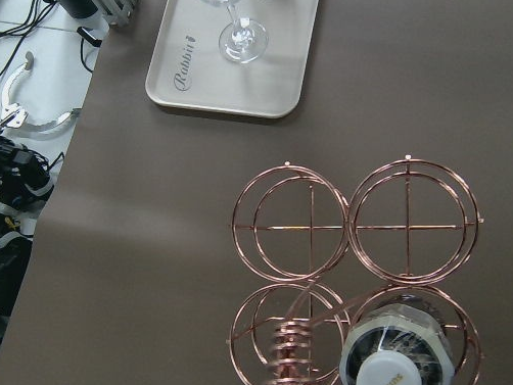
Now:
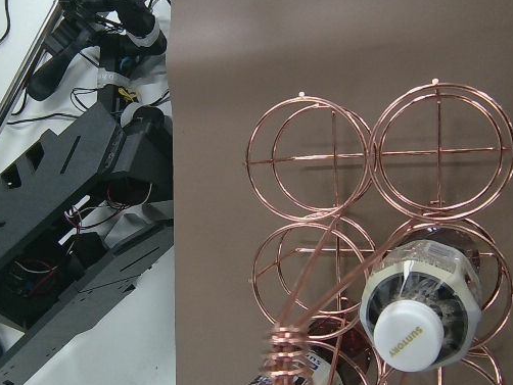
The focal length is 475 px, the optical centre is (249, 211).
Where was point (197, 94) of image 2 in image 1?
[53, 249]
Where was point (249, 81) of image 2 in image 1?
[92, 251]
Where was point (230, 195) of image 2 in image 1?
[51, 333]
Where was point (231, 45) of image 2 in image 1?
[88, 222]
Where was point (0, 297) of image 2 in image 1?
out of view
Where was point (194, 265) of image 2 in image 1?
[6, 381]
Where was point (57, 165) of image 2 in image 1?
out of view
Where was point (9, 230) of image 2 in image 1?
out of view
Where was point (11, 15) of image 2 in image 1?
out of view
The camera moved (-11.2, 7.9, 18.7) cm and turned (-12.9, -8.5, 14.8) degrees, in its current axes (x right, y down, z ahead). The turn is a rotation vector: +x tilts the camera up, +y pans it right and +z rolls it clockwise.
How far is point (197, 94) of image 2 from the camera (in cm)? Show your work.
Match in image 1: (53, 249)
Lens distortion: small
Without the rotation = (53, 249) rotated by (12.9, 8.5, -14.8) degrees = (133, 181)
Shift in y = 181 - 94 = 87 px
Pixels from centre = 181 - 211 = -30 px
Depth = (focal length * move down - pixels from centre * move ahead) / shift = (475 * 7.9 - (-30) * 18.7) / 87 = (3752.5 - (-561)) / 87 = 4313.5 / 87 = 49.6 cm
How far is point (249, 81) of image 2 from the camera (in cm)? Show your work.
Match in image 1: (92, 251)
Lens distortion: small
Without the rotation = (92, 251) rotated by (12.9, 8.5, -14.8) degrees = (168, 174)
Shift in y = 174 - 81 = 93 px
Pixels from centre = 174 - 211 = -37 px
Depth = (focal length * move down - pixels from centre * move ahead) / shift = (475 * 7.9 - (-37) * 18.7) / 93 = (3752.5 - (-691.9)) / 93 = 4444.4 / 93 = 47.8 cm
